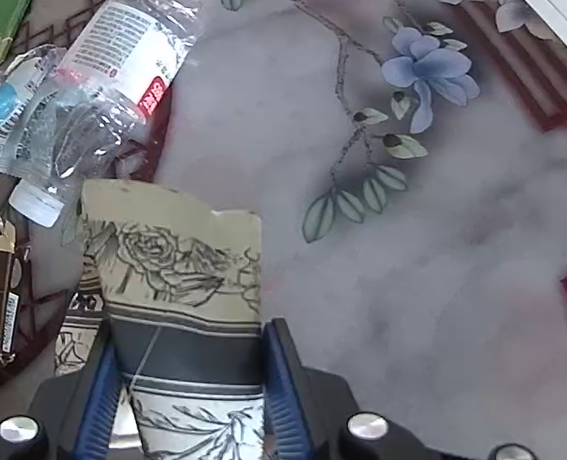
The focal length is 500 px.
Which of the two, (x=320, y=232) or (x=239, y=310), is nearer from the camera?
(x=239, y=310)

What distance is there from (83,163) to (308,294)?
0.153 metres

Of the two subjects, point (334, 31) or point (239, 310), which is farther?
point (334, 31)

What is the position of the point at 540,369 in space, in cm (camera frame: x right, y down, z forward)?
(11.7, 6.2, 19.7)

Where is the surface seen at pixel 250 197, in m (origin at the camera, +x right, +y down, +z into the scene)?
(-0.017, -0.017, 0.263)

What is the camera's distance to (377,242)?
239 millimetres

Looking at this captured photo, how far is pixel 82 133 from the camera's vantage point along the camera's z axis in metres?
0.266

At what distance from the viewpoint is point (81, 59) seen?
258 mm

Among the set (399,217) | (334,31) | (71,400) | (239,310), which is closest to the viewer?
(71,400)

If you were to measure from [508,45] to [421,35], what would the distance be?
0.181 feet

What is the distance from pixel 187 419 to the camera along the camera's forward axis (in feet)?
0.338

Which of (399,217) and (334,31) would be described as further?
(334,31)

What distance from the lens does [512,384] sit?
0.650 ft

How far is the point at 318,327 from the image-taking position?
0.751 ft

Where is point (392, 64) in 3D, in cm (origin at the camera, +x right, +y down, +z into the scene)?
(6.6, -9.5, 27.8)

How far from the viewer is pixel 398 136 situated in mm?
259

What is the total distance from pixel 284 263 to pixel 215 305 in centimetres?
13.9

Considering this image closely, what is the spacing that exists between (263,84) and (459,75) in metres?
0.116

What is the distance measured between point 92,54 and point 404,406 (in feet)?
0.805

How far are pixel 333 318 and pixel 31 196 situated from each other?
18.1cm

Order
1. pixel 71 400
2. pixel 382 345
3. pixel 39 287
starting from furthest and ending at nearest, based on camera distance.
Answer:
pixel 39 287, pixel 382 345, pixel 71 400

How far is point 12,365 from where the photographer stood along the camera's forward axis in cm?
25.3

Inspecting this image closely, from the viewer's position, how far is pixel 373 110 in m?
0.269
